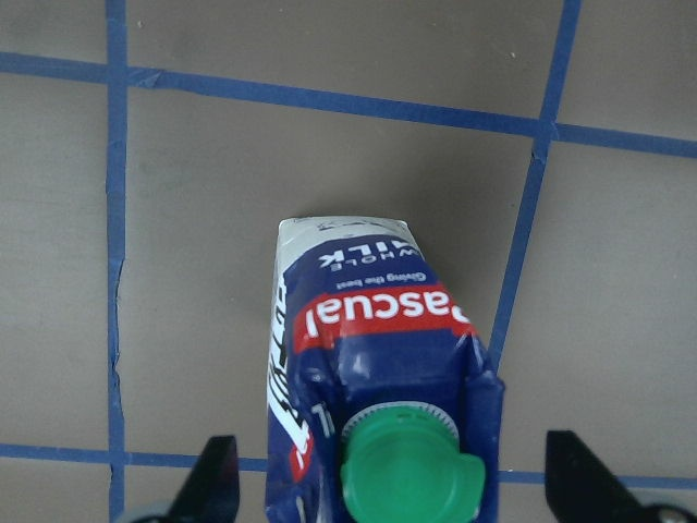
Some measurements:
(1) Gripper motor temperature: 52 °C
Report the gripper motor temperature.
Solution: 52 °C
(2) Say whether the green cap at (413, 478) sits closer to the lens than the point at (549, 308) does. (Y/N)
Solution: Y.
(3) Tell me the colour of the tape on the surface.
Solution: The tape is blue.
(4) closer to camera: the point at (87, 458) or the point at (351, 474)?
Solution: The point at (351, 474).
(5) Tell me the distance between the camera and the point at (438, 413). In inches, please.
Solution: 5.1 inches.
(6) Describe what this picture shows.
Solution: A carton of Pascual whole milk with a screw cap is seen from above on a grey-brown surface marked with strips of tape, with dark gripper fingers at the bottom edge.
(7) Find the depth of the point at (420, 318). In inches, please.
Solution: 5.4 inches.
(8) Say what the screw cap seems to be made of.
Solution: It seems to be made of plastic.
